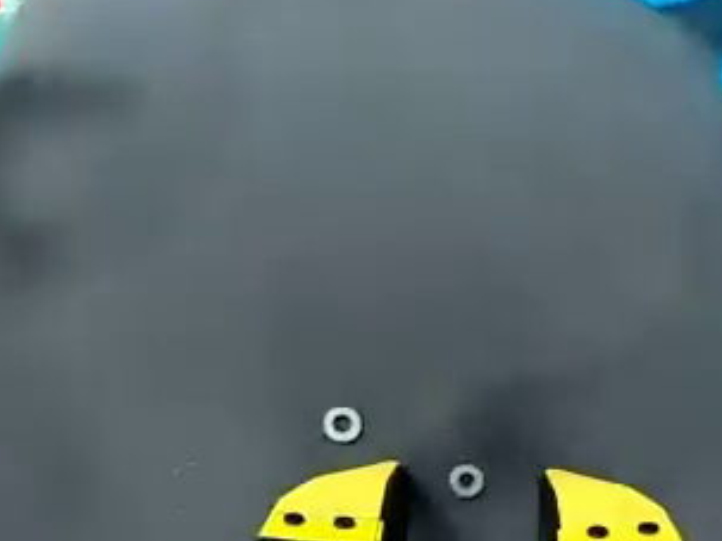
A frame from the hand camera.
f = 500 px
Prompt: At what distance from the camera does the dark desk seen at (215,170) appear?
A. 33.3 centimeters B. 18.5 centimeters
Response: B

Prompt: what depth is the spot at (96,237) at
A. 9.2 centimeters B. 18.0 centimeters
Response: B

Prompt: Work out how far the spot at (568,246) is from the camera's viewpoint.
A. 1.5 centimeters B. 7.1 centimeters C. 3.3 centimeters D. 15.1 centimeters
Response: D

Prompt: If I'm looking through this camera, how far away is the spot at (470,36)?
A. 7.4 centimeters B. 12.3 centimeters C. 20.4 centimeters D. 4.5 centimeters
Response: C

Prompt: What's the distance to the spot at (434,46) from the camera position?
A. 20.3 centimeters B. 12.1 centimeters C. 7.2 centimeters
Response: A

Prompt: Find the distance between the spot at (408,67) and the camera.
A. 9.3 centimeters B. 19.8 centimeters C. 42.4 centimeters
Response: B

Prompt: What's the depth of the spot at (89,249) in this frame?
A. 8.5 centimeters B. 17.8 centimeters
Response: B

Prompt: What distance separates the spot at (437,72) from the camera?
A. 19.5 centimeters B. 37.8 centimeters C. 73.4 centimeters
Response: A

